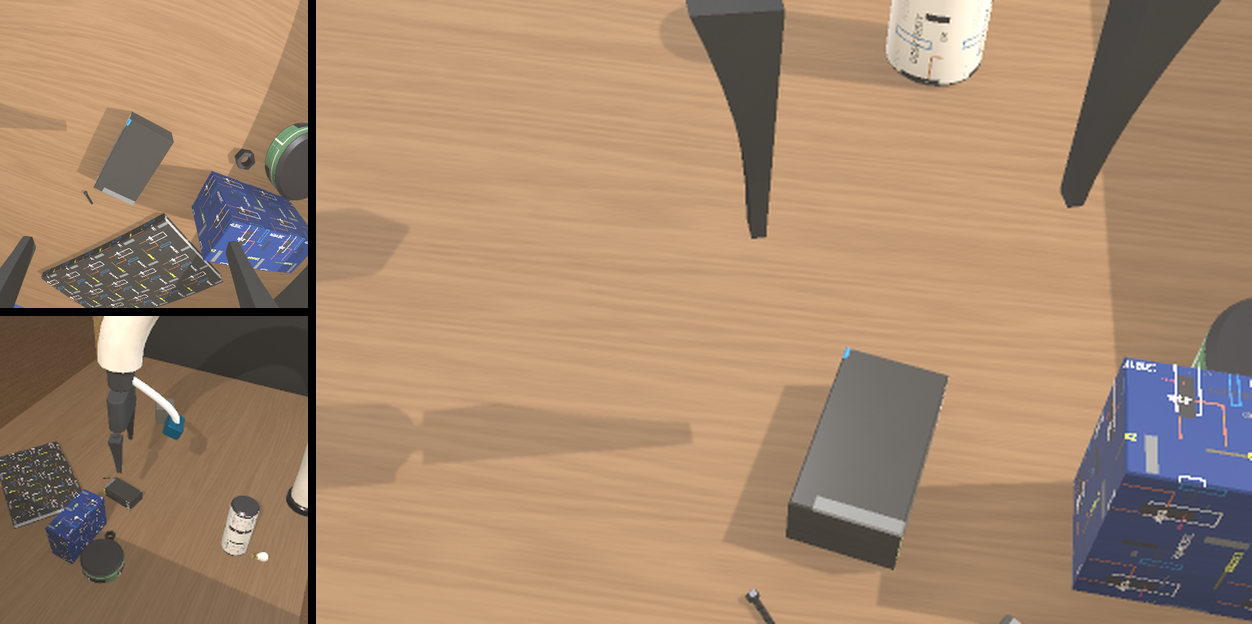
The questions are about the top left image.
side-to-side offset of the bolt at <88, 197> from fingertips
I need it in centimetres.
Looks like 6.0 cm to the left.
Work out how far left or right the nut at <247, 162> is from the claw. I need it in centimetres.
Roughly 11.9 cm to the right for the nut at <247, 162>.
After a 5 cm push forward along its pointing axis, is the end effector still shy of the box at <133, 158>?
yep
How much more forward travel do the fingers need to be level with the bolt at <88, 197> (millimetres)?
Estimated 137 mm.
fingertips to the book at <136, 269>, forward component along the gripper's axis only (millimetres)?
Approx. 126 mm.
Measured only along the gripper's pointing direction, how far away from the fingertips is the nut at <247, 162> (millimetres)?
134 mm.
